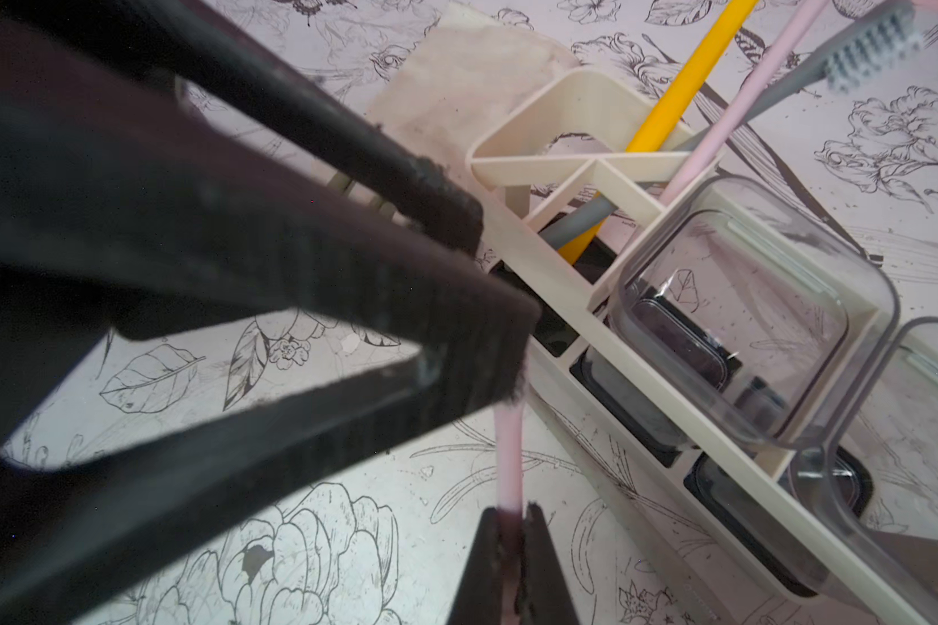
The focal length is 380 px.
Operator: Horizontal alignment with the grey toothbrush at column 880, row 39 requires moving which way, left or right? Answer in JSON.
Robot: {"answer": "right"}
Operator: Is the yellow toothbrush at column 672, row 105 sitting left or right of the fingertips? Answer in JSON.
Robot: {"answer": "right"}
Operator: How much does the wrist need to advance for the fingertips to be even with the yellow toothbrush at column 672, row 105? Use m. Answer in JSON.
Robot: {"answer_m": 0.103}
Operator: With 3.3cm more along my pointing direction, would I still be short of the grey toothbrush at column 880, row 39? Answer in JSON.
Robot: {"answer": true}
